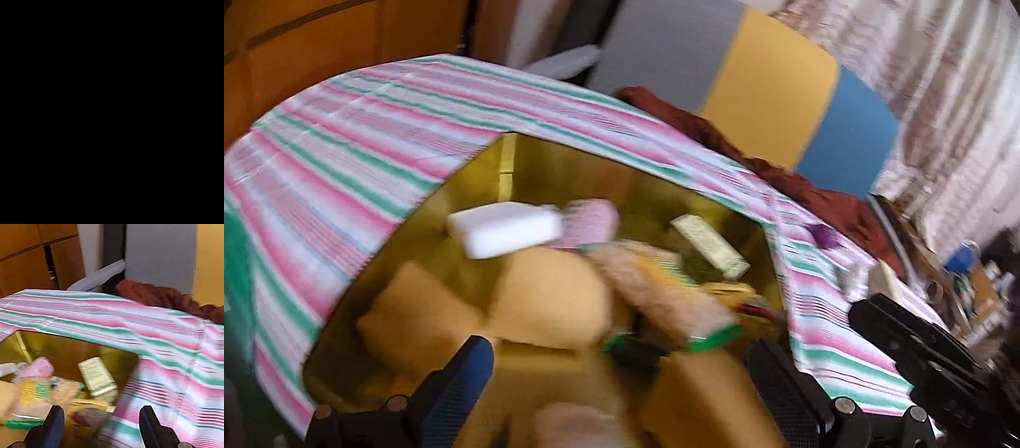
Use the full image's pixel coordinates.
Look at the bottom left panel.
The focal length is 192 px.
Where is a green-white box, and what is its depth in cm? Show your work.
Pixel: (98, 377)
Edge pixels: (86, 387), (111, 375)
Size in pixels = √((111 − 86)² + (387 − 375)²) = 28 px
Actual size ≈ 3.6 cm
Distance from the camera = focal length × actual size ÷ size in pixels = 192 × 3.6 ÷ 28 = 24.7 cm
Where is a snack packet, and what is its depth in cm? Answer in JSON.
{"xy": [33, 394], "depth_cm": 22.1}
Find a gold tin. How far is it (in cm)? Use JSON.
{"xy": [18, 341], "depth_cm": 38.3}
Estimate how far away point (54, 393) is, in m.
0.264
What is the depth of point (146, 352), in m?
0.322
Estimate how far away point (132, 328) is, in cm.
39.1
